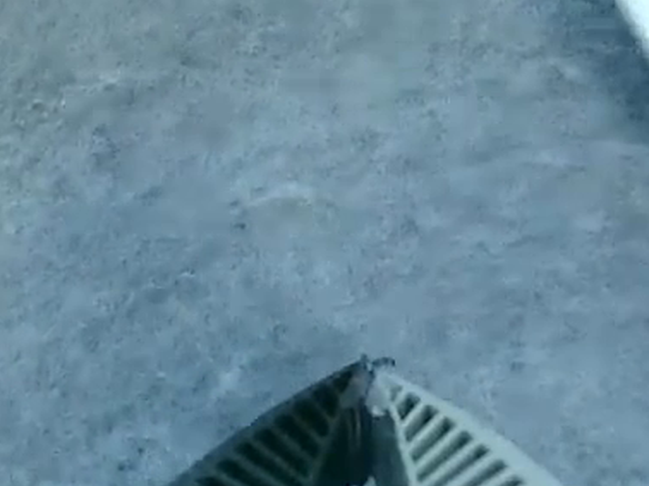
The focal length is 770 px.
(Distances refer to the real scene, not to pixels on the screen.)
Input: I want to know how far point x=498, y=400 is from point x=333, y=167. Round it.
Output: 0.06 meters
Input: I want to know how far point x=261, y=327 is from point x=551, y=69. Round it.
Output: 0.08 meters
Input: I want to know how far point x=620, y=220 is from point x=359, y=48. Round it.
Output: 0.07 meters
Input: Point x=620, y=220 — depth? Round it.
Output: 0.14 meters
